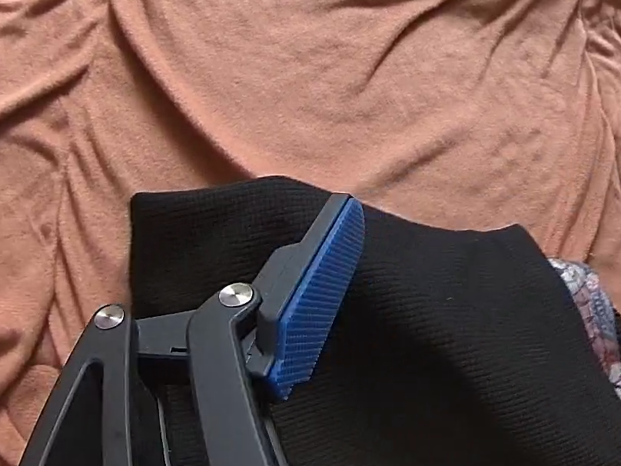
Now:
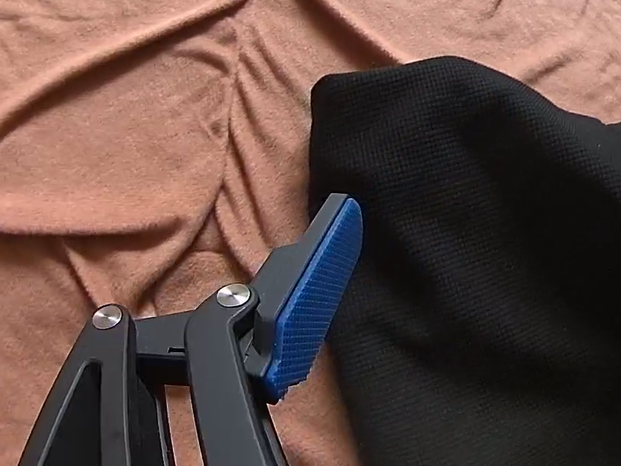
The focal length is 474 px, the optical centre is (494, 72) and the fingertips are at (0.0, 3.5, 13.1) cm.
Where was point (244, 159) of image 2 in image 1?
[71, 271]
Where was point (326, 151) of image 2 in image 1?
[141, 279]
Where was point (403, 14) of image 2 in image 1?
[253, 91]
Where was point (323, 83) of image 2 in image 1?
[139, 200]
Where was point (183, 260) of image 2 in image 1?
[25, 372]
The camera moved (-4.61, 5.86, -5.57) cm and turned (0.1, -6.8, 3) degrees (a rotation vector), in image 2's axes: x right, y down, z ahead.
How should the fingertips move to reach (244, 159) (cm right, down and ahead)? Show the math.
In image 1: (71, 271)
Lens distortion: too large to triangulate
Depth by eye ≈ 21.8 cm
Right of the camera ≈ -13.0 cm
Down from the camera ≈ 4.5 cm
From the fingertips = (right, down, depth) − fingertips = (-13.0, 4.5, 21.8) − (0.0, 3.5, 13.1) = (-13.0, 1.0, 8.7) cm
Would the fingertips close on that exact spot? no
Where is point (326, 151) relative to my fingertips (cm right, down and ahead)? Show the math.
In image 1: (141, 279)
Lens distortion: too large to triangulate
Depth by eye ≈ 21.9 cm
Right of the camera ≈ -8.2 cm
Down from the camera ≈ 3.8 cm
From the fingertips = (right, down, depth) − fingertips = (-8.2, 3.8, 21.9) − (0.0, 3.5, 13.1) = (-8.2, 0.3, 8.8) cm
Would the fingertips close on that exact spot? no
